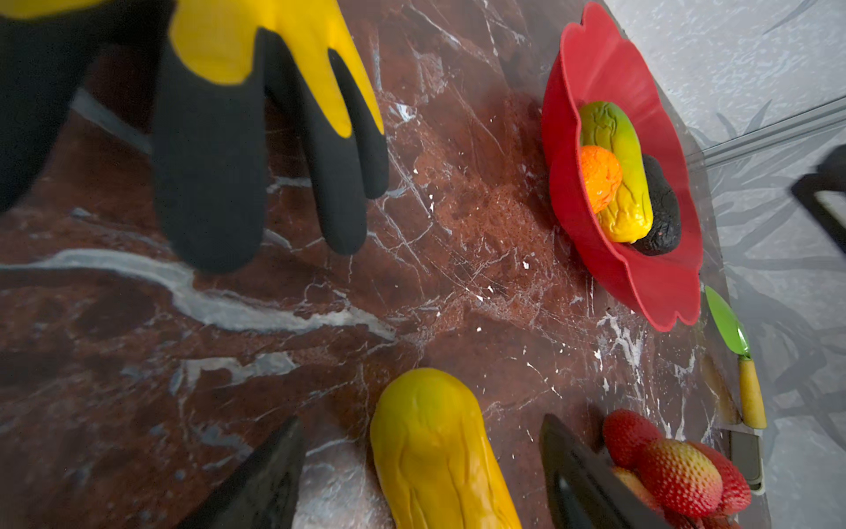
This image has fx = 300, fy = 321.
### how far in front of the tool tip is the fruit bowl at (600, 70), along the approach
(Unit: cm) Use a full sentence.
The forward distance from the fingertips along the tool axis to the fruit bowl at (600, 70) is 26.0 centimeters.

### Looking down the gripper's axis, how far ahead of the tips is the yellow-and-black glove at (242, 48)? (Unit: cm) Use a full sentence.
Projected onto the approach axis, the distance from the fingertips to the yellow-and-black glove at (242, 48) comes to 3.1 centimeters.

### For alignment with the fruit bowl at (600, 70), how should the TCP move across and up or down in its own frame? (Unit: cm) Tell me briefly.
Move 17.2 centimeters right and 11.4 centimeters up.

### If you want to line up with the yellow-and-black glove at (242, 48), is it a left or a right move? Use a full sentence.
To bring the tool in line with the yellow-and-black glove at (242, 48), nudge it left.

